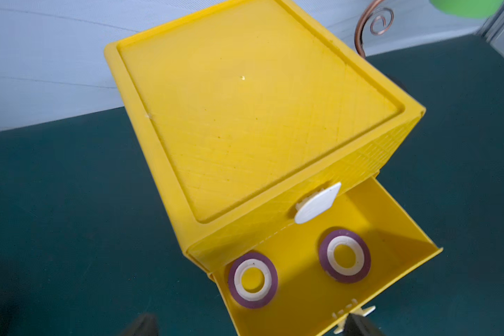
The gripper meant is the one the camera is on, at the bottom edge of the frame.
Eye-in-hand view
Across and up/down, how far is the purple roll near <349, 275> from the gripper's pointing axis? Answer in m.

right by 0.100 m / down by 0.090 m

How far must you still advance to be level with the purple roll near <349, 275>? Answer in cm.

11.8 cm

